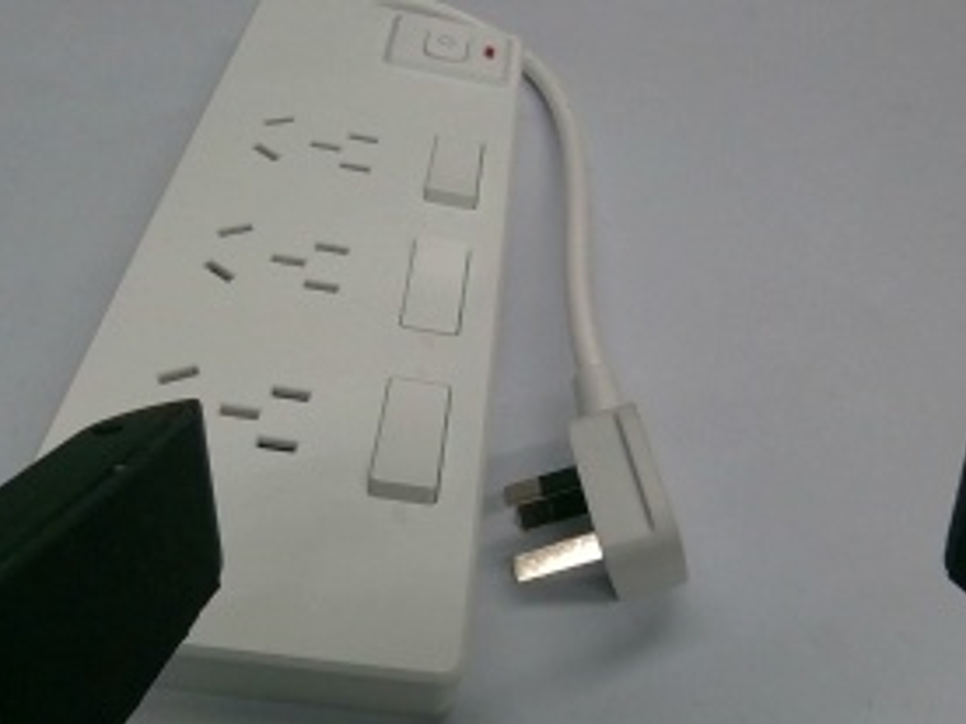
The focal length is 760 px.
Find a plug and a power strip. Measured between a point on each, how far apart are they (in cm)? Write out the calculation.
Plug: at (607, 487), depth: about 15.5 cm
Power strip: at (302, 309), depth: about 17.3 cm
Difference across the image: about 7.8 cm
Depth difference = 17.3 - 15.5 = 1.8 cm
Total distance = sqrt(difference across the image^2 + depth difference^2) = sqrt(7.8^2 + 1.8^2) = 8.0 cm
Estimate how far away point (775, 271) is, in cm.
25.0
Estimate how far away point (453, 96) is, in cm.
22.8
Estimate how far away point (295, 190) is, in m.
0.193
